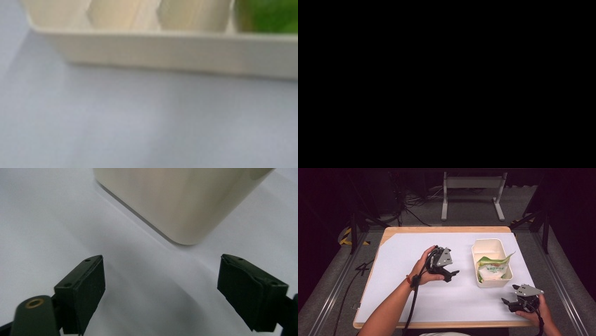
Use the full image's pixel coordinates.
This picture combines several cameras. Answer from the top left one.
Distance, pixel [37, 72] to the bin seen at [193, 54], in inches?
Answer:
Roughly 5.9 inches.
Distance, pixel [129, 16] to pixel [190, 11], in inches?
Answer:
Roughly 2.1 inches.
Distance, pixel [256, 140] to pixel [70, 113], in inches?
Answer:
Roughly 5.5 inches.
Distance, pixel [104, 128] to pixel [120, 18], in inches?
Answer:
Roughly 3.8 inches.
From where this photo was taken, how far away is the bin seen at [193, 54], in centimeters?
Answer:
Close to 25.9 centimeters.
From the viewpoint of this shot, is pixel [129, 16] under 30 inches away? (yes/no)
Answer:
yes
